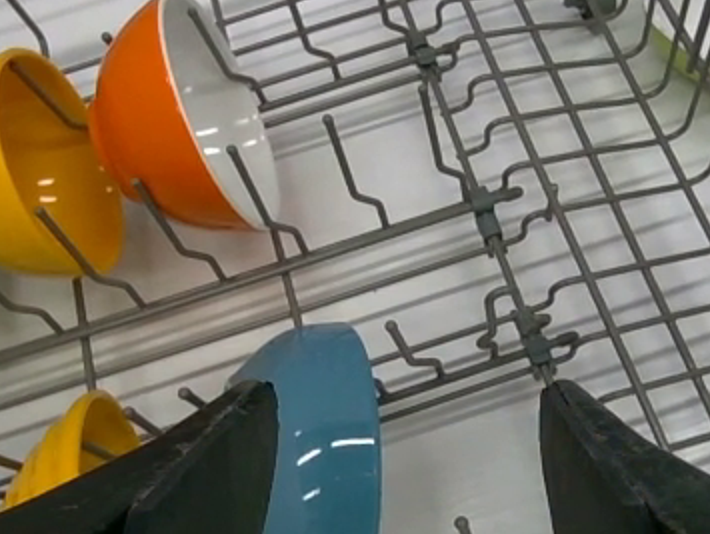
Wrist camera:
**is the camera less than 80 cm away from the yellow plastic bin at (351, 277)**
I can't find the yellow plastic bin in this picture.

**How far does the point at (119, 501) lie from the point of view of this shot (centimeters)? A rough figure will do.**
9 cm.

**How far apart are the point at (385, 309) and the point at (333, 203) in real space, point to point (centimeters)? A rough figure will do.**
7 cm.

**Find an orange-yellow bowl and give the pixel.**
(11, 189)

**Locate the teal blue bowl and estimate the distance from the camera (centimeters).**
(315, 479), 26 cm

